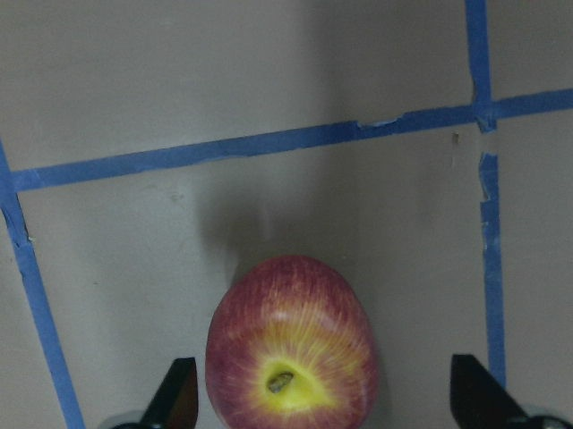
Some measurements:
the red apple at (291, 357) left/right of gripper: Left.
